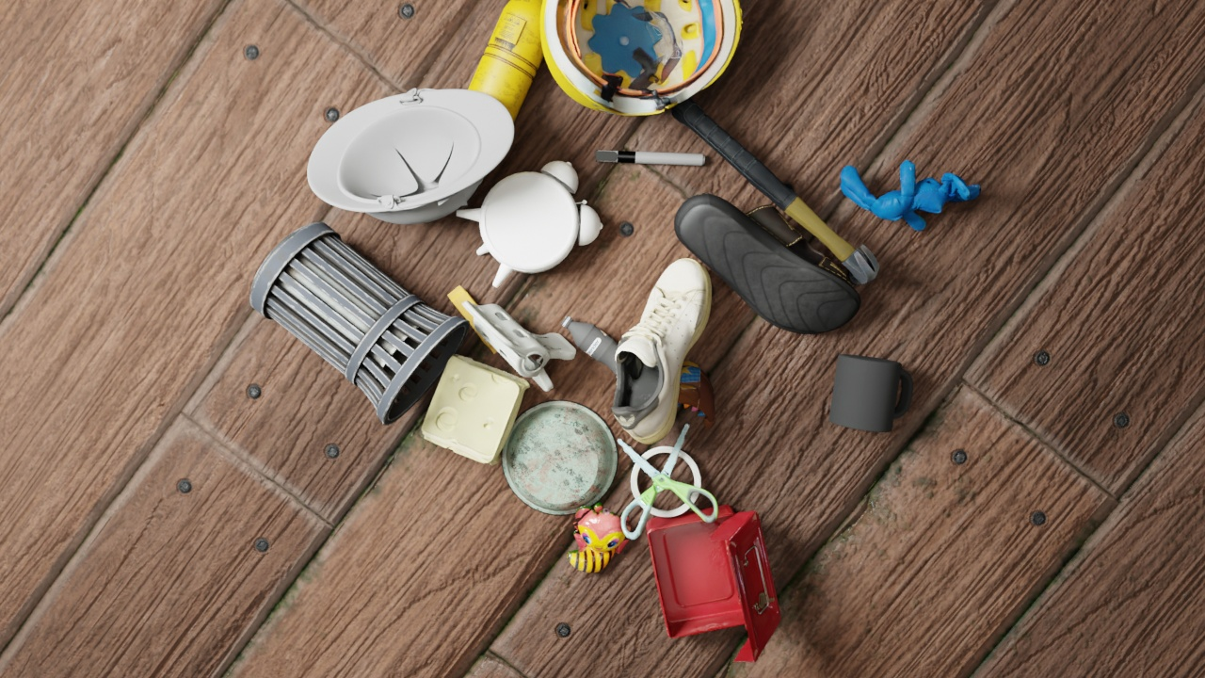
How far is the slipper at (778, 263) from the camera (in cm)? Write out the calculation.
Edge pixels: (691, 196), (838, 328)
Actual size parallel to the image plane ≈ 25.2 cm
Size in the image = √((838 − 691)² + (328 − 196)²) = 198 px
Focal length ≈ 860 px
Depth = focal length × actual size ÷ size in the image = 860 × 25.2 ÷ 198 = 109.5 cm
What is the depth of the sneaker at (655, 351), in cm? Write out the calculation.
Edge pixels: (689, 257), (631, 437)
Actual size parallel to the image plane ≈ 23.4 cm
Size in the image = √((689 − 631)² + (437 − 257)²) = 189 px
Depth = focal length × actual size ÷ size in the image = 860 × 23.4 ÷ 189 = 106.5 cm
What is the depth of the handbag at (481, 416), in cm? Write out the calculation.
Edge pixels: (491, 366), (455, 453)
Actual size parallel to the image plane ≈ 12.3 cm
Size in the image = √((491 − 455)² + (453 − 366)²) = 94 px
Depth = focal length × actual size ÷ size in the image = 860 × 12.3 ÷ 94 = 112.5 cm
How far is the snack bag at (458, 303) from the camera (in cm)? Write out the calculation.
Edge pixels: (449, 292), (496, 352)
Actual size parallel to the image plane ≈ 10.1 cm
Size in the image = √((496 − 449)² + (352 − 292)²) = 76 px
Depth = focal length × actual size ÷ size in the image = 860 × 10.1 ÷ 76 = 114.3 cm
